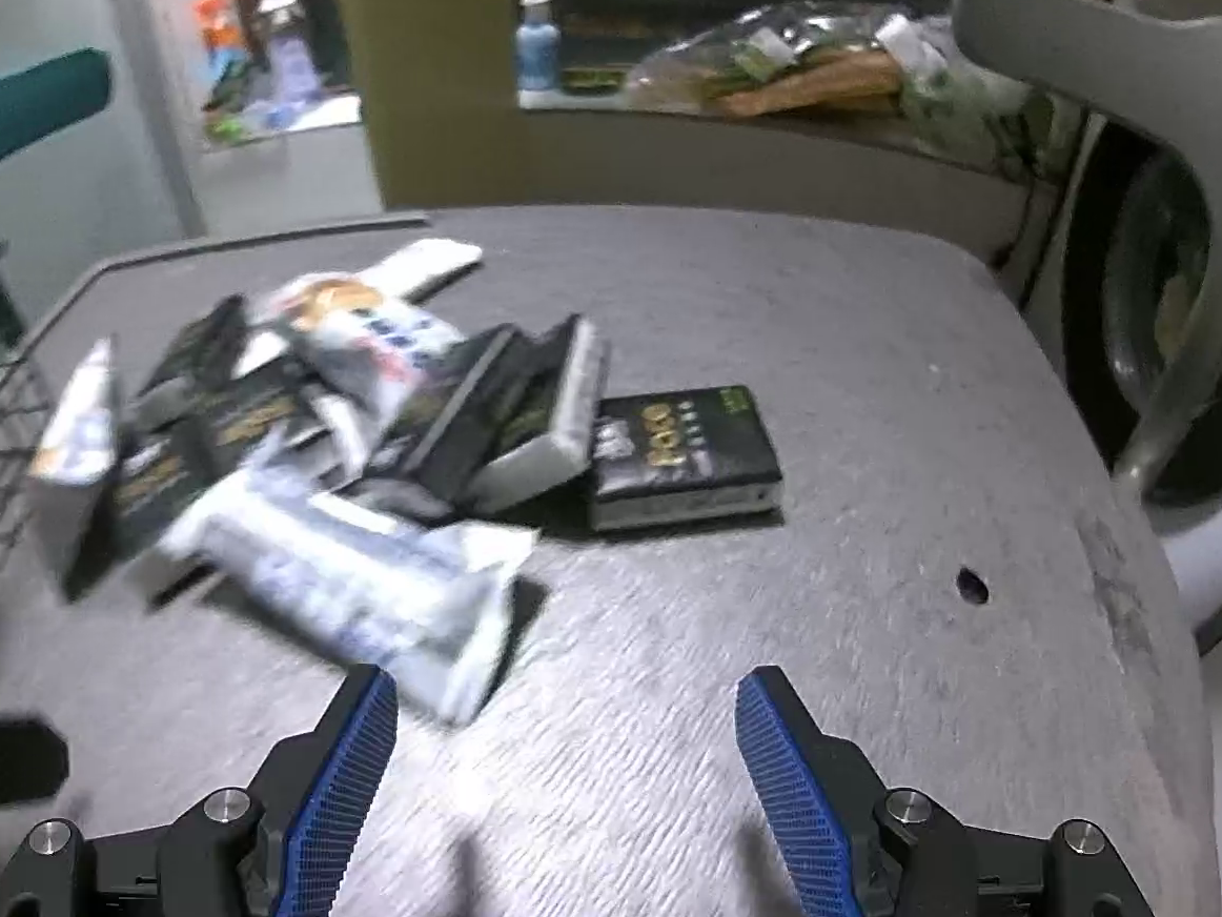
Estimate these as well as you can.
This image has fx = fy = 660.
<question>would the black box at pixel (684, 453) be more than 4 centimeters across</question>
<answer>yes</answer>
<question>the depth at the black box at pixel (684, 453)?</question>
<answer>21.9 centimeters</answer>
